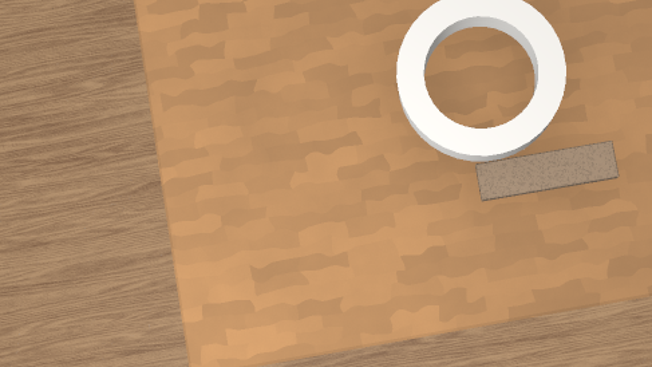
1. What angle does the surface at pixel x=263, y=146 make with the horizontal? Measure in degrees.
0°
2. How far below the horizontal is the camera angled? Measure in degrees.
80°
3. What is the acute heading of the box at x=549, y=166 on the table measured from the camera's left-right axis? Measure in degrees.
9°
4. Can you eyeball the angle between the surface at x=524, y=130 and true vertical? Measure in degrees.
90°
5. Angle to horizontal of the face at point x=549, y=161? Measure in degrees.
0°
